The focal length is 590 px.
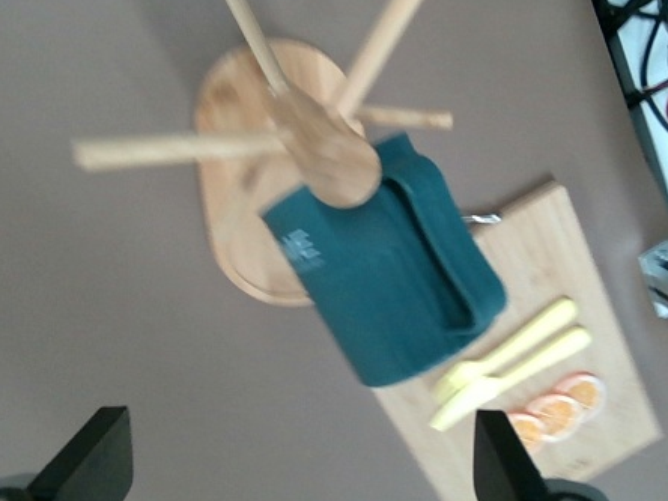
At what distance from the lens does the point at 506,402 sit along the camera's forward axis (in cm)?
57.8

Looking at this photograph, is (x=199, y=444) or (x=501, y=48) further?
(x=199, y=444)

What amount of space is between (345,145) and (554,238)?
0.393 m

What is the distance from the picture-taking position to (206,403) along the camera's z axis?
54.0cm

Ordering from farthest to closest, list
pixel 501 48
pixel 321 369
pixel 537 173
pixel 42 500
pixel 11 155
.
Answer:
pixel 321 369 → pixel 537 173 → pixel 501 48 → pixel 11 155 → pixel 42 500

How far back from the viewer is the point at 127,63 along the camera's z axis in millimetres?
426

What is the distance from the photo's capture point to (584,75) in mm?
492

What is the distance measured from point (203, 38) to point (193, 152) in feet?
0.832

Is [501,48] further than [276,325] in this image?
No

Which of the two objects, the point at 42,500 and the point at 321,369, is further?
the point at 321,369

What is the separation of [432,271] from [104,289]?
337mm

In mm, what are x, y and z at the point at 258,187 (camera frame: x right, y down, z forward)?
(-61, -51, 468)

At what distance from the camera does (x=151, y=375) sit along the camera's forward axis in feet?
1.705

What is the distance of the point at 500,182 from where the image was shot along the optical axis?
20.17 inches

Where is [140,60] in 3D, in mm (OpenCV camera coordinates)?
(-144, -141, 427)

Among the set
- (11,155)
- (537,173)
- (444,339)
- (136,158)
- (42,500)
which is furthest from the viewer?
(537,173)

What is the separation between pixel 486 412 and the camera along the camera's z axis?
0.148 metres

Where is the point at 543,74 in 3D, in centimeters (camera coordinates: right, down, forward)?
(17.8, -14.9, 48.5)

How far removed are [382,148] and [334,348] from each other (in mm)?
320

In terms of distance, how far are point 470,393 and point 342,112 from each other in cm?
41.6

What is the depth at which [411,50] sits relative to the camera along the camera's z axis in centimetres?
46.0

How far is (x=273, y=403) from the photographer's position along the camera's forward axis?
553 millimetres

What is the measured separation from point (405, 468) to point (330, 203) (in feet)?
1.603
